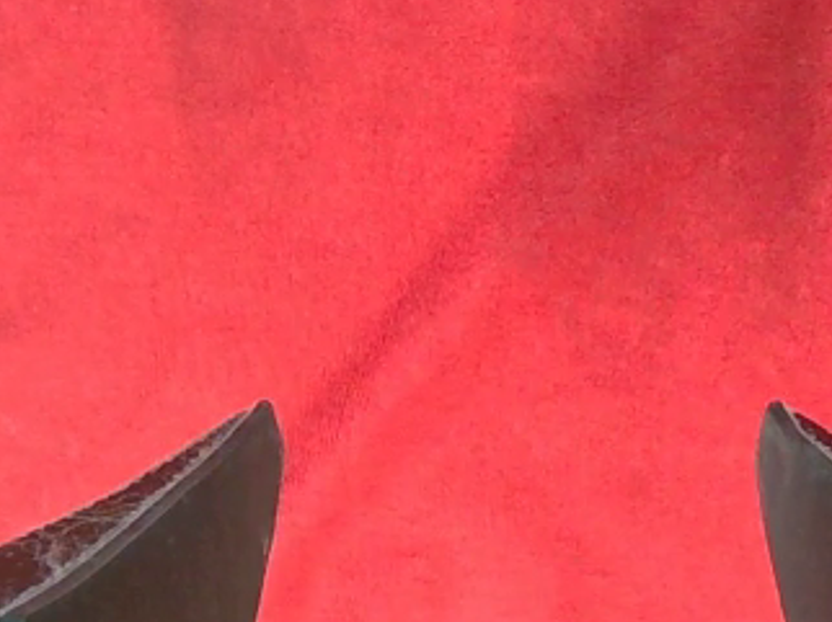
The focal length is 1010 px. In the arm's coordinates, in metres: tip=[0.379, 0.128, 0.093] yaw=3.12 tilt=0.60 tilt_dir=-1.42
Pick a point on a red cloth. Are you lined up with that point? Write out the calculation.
Red cloth: at (523, 76)
Spot straight below the gripper: (559, 294)
Gap right in the picture: about -0.007 m
Gap up in the picture: about 0.048 m
Picture right, in the arm's axes = (cos(yaw), sin(yaw)) = (cos(3.12), sin(3.12)) = (-1.000, 0.022)
Picture up, in the arm's axes = (-sin(yaw), cos(yaw)) = (-0.022, -1.000)
Move = gap right * picture right + gap up * picture up = -0.007 * (-1.000, 0.022) + 0.048 * (-0.022, -1.000) = (0.006, -0.048) m
Target = tip + move = (0.379, 0.128) + (0.006, -0.048) = (0.385, 0.080) m
Distance to move = sqrt(0.006^2 + (-0.048)^2) = 0.048 m
Lined up (within 0.02 m)? 0.048 >= 0.02, so no
